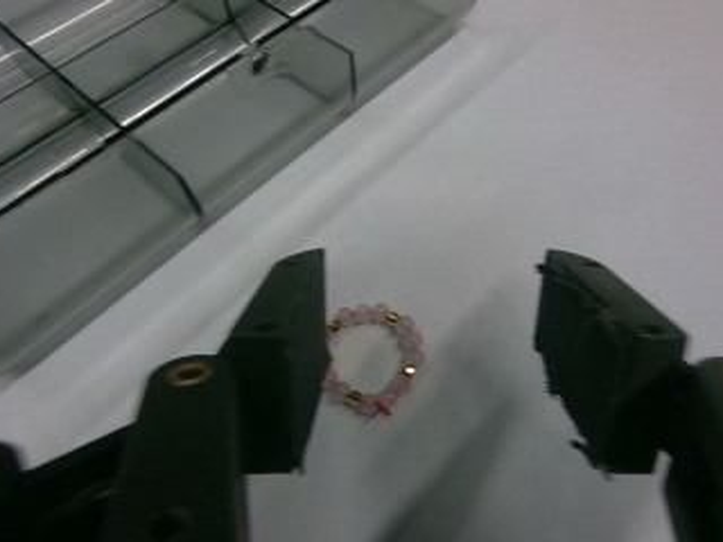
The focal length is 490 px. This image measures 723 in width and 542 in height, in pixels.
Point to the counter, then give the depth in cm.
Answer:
(642,136), 15.1 cm

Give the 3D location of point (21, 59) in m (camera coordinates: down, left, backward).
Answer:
(-0.076, 0.122, -0.182)

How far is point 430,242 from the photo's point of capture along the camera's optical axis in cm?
13.9

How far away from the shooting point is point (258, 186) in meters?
0.15

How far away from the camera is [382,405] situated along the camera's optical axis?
0.12 meters

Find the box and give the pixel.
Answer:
[136,125]

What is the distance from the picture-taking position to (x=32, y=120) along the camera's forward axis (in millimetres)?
166

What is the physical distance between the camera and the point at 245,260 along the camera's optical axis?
0.14m

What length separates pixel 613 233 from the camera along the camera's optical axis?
0.445 feet

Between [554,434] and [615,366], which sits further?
[554,434]

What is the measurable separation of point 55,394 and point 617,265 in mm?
151

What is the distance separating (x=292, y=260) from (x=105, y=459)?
4.6 centimetres

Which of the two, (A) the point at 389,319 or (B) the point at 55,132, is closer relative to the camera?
(A) the point at 389,319

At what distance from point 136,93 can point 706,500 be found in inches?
7.19

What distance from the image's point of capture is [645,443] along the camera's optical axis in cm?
7.1

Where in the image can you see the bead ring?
[369,360]

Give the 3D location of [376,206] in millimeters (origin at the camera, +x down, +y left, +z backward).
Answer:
(-19, -5, -146)

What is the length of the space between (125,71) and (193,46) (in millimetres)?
26

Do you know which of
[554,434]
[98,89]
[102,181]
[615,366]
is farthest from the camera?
[98,89]

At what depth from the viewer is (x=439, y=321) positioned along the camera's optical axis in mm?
127
